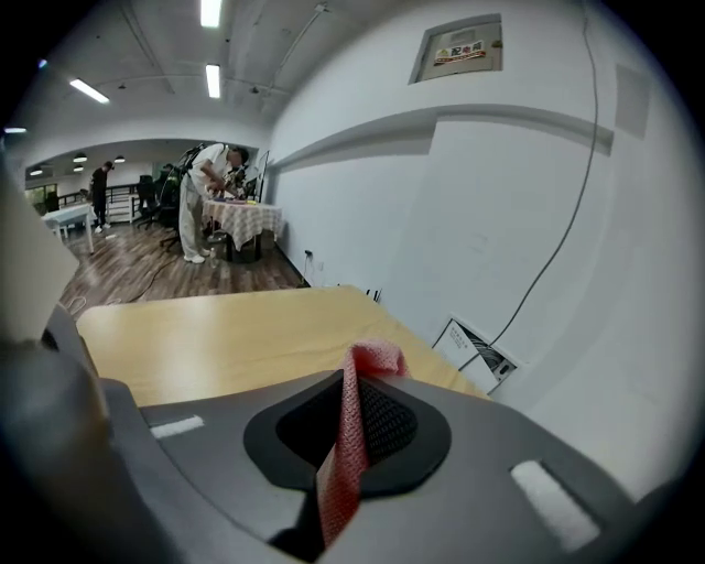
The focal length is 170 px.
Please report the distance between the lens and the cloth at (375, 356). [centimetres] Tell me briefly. That's 10.8 cm.
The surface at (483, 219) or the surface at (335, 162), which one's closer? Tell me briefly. The surface at (483, 219) is nearer the lens.
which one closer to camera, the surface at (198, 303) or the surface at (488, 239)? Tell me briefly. That would be the surface at (198, 303).
